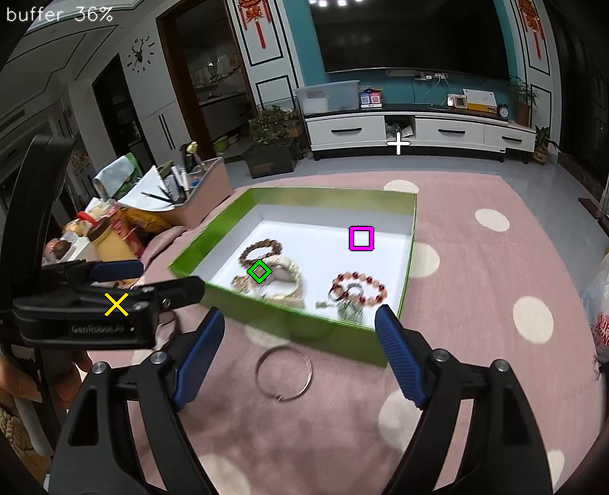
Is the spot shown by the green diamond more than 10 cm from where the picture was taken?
yes
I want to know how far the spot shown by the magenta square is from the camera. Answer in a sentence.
It's about 34.3 cm away.
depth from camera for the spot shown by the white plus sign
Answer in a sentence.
I'd estimate 156.5 cm.
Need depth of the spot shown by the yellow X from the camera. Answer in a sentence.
It's 8.3 cm away.
